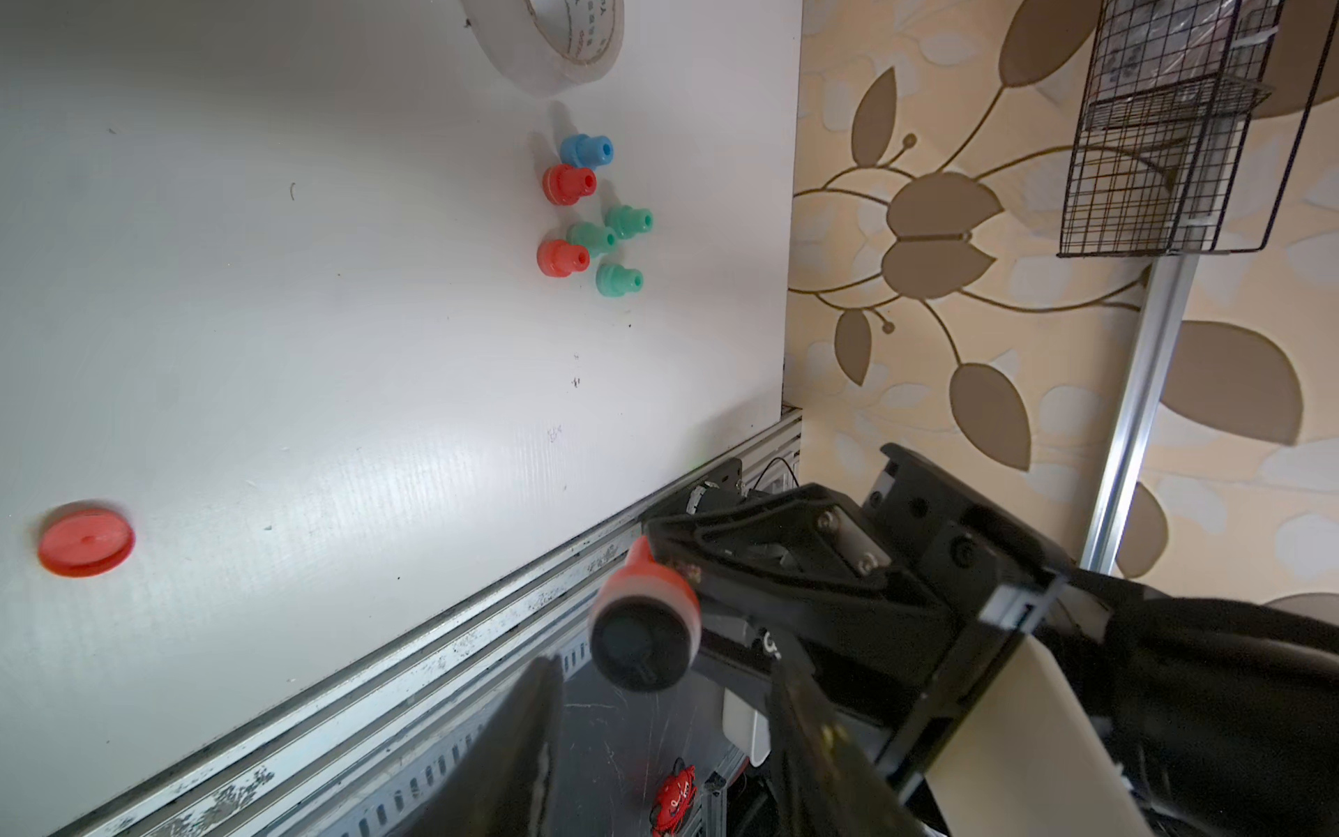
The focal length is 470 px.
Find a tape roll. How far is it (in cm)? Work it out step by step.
Pixel: (551, 44)
Endpoints: (482, 48), (620, 48)
Size in the image = 620 - 482 = 138 px
Actual size ≈ 9.0 cm
Distance = focal length * actual size / size in the image = 470 * 9.0 / 138 = 30.7 cm
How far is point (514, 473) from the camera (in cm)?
37.1
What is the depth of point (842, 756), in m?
0.07
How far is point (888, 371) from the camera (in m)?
0.70
